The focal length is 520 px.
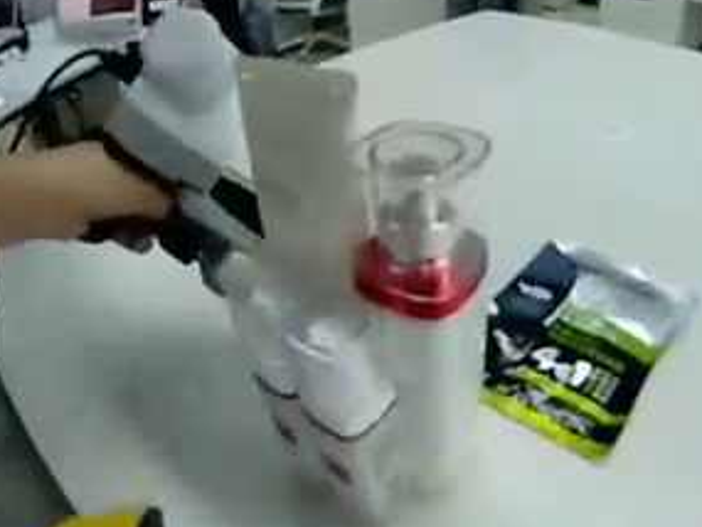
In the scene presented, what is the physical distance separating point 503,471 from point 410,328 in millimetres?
119

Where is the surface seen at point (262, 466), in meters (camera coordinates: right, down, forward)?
(-0.049, 0.103, 0.251)

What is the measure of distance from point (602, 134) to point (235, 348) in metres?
0.441

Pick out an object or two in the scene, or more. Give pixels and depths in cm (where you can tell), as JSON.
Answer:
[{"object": "clear-capped pump bottle", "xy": [417, 304]}, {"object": "tube", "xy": [299, 353], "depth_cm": 15.9}]

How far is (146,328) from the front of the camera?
347mm

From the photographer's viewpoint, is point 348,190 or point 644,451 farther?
point 644,451

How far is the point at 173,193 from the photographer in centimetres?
24.8

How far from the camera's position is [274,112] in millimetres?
167

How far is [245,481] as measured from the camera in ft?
0.802

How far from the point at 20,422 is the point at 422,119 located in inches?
19.53

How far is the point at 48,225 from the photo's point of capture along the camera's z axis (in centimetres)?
23.1

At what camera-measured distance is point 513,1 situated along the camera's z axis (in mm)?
2123

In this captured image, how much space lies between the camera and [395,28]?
278.0cm

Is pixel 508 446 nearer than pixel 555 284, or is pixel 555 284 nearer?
pixel 508 446

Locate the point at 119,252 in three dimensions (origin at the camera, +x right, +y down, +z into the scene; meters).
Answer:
(-0.209, -0.011, 0.430)

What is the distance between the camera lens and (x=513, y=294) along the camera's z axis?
0.322m

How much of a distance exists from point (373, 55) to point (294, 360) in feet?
2.470

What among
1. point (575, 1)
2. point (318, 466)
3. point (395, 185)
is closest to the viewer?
point (395, 185)
